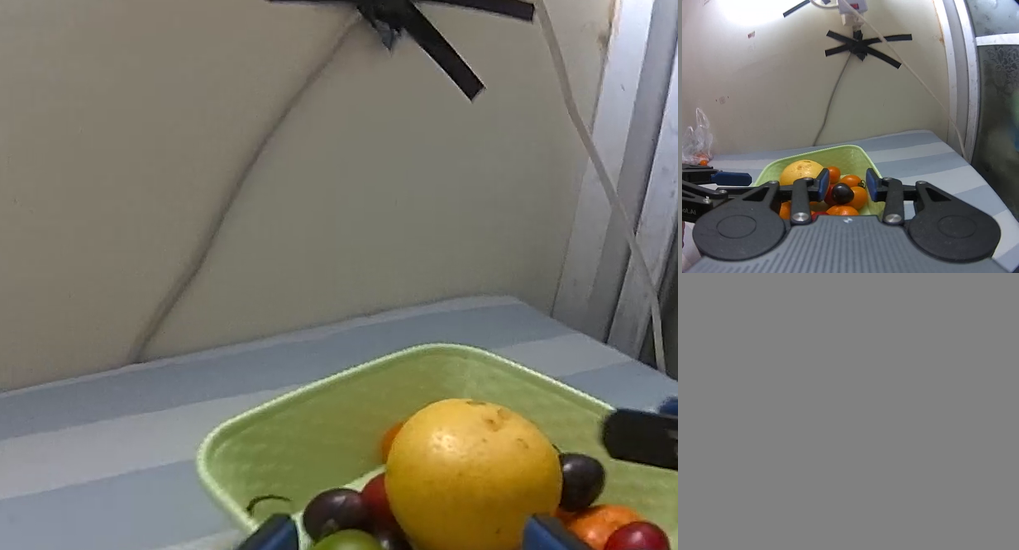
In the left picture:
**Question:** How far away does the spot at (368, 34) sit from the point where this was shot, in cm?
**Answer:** 42.4 cm

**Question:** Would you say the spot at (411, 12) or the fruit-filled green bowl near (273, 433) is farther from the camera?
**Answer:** the spot at (411, 12)

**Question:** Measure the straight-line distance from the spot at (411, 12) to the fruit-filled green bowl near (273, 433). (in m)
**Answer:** 0.321 m

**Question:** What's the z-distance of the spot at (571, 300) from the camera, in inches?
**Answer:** 23.8 in

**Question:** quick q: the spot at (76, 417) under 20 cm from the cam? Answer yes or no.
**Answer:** no

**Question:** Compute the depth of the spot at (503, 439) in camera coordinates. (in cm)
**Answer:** 20.5 cm

